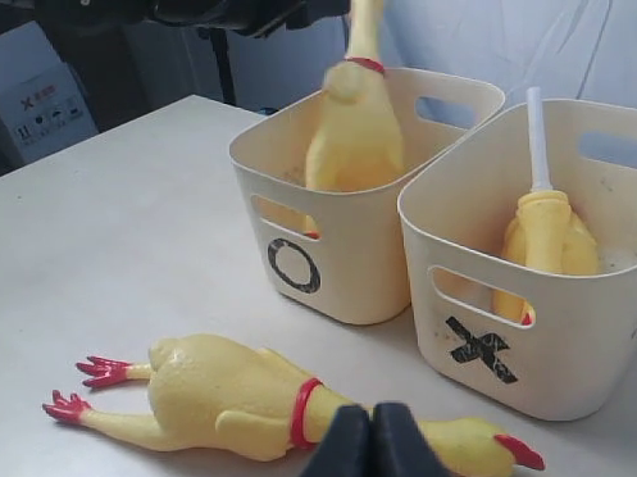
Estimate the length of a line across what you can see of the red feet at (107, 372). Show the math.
Real size ≈ 3.8 cm
Opposite edges: (83, 372), (126, 372)
Apparent size = 126 − 83 = 43 px
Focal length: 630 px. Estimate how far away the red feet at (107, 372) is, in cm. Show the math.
Distance = focal length × real size / apparent size = 630 × 3.8 / 43 = 55.7 cm
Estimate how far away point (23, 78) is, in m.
1.59
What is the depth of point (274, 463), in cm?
44.8
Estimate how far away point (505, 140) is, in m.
0.56
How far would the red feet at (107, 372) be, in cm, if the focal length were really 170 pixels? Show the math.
Distance = focal length × real size / apparent size = 170 × 3.8 / 43 = 15.0 cm
